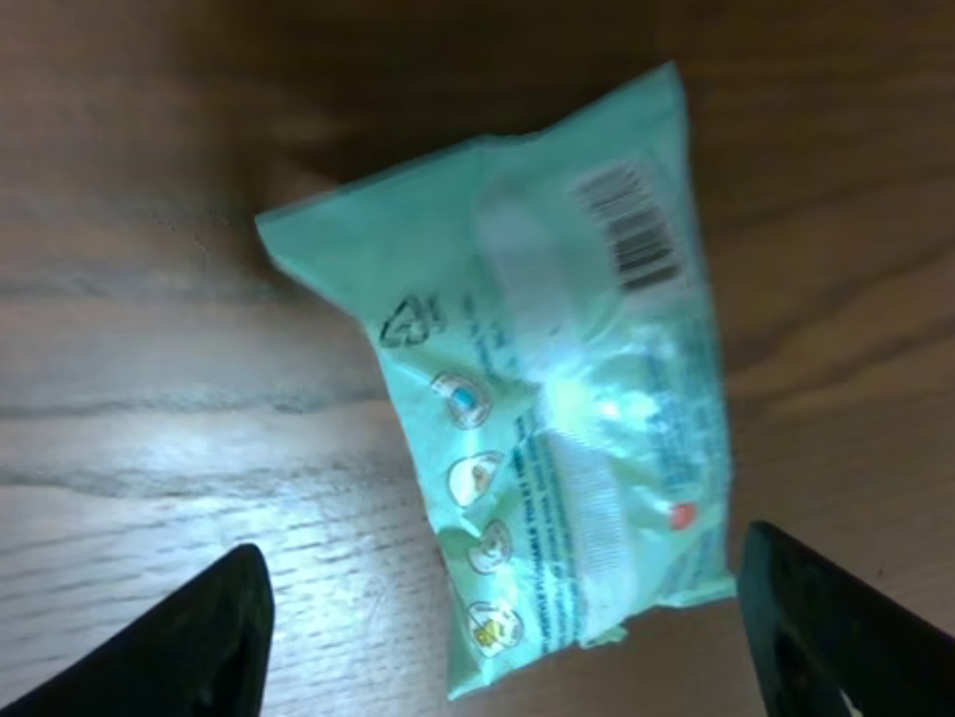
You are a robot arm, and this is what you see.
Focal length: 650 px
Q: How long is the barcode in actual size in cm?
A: 2 centimeters.
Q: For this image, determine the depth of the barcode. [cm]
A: 12 centimeters.
